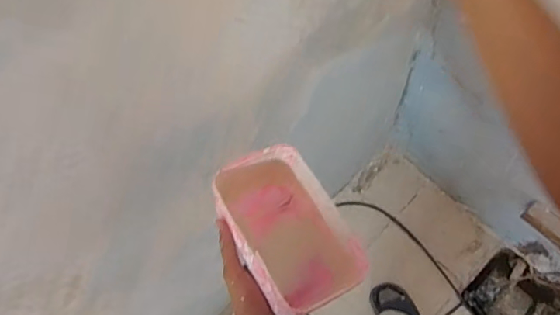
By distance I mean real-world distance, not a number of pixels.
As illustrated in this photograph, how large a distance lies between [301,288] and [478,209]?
1228mm

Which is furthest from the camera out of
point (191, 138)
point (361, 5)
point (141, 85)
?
point (361, 5)

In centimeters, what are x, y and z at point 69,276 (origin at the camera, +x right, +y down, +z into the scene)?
(-29.1, 16.7, 70.4)

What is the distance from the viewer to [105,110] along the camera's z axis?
1.745 feet

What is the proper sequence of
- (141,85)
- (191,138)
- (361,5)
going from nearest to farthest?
(141,85), (191,138), (361,5)

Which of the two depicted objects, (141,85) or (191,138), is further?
(191,138)

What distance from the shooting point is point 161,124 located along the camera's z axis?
636mm

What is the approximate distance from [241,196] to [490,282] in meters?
1.26

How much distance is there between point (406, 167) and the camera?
1716mm

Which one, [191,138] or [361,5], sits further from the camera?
[361,5]

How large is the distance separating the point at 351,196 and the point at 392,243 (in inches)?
8.11

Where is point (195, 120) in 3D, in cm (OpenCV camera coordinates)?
(-11.2, -4.7, 69.3)

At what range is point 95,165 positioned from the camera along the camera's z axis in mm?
585

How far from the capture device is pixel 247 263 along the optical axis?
58.1 centimetres

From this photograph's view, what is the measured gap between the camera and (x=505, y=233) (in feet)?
5.30

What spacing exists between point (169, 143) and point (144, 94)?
12.7cm

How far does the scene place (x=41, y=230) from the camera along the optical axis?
58.3 cm

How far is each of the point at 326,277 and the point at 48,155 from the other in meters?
0.33

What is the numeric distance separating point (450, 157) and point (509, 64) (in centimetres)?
132.7

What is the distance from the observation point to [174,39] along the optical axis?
0.54 metres

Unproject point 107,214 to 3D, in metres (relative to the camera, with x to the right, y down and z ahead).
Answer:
(-0.229, 0.078, 0.681)

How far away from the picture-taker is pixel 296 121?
3.119 ft
